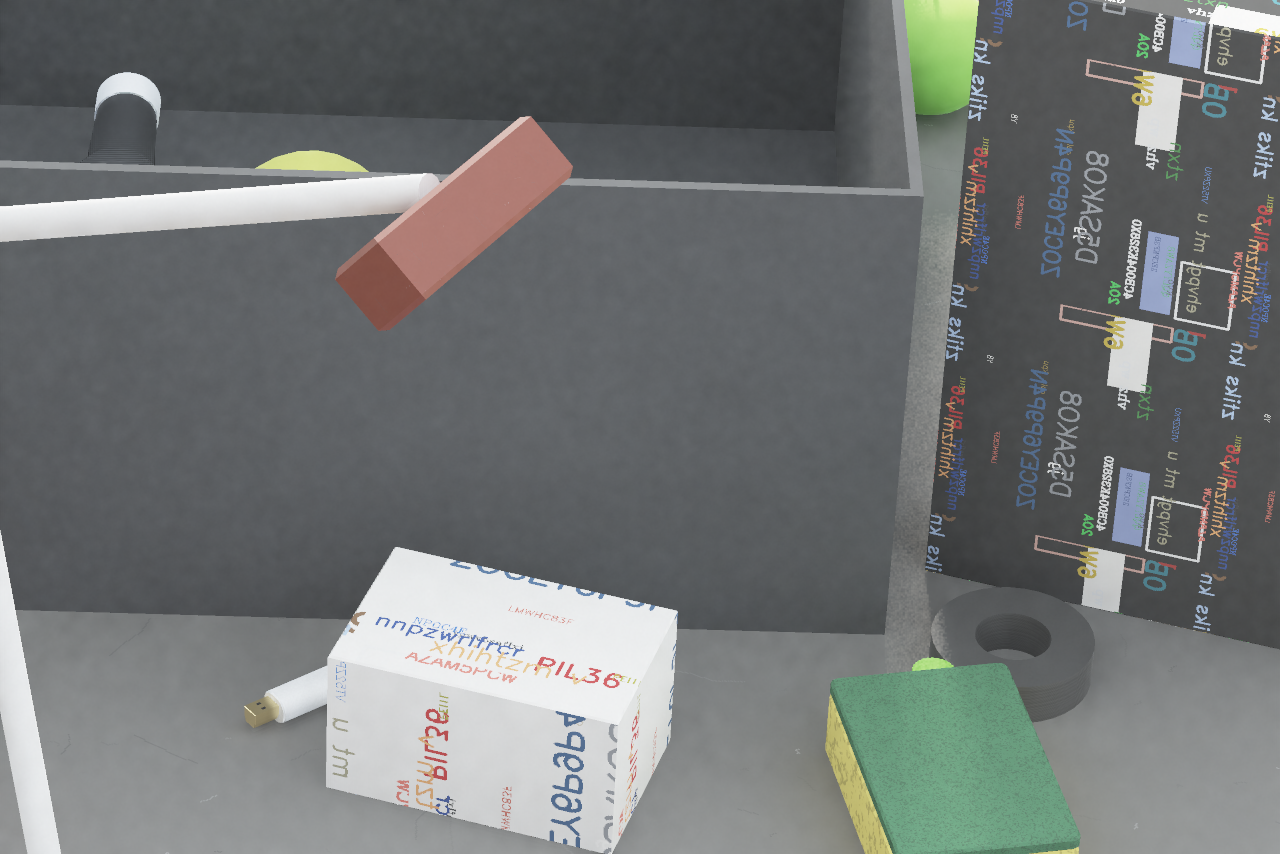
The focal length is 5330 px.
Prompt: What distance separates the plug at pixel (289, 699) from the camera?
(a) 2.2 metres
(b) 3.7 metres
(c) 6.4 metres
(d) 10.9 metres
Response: (a) 2.2 metres

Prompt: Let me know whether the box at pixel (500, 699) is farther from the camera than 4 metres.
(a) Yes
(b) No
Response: (b) No

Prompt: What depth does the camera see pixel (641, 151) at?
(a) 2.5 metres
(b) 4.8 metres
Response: (a) 2.5 metres

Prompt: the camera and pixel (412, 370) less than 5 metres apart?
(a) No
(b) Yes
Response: (b) Yes

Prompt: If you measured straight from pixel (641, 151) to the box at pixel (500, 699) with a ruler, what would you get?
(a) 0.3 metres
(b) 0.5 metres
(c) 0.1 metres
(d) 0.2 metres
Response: (b) 0.5 metres

